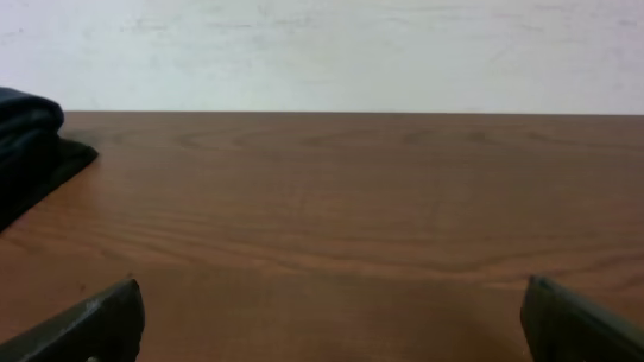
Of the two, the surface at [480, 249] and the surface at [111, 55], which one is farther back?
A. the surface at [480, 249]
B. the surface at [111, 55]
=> B
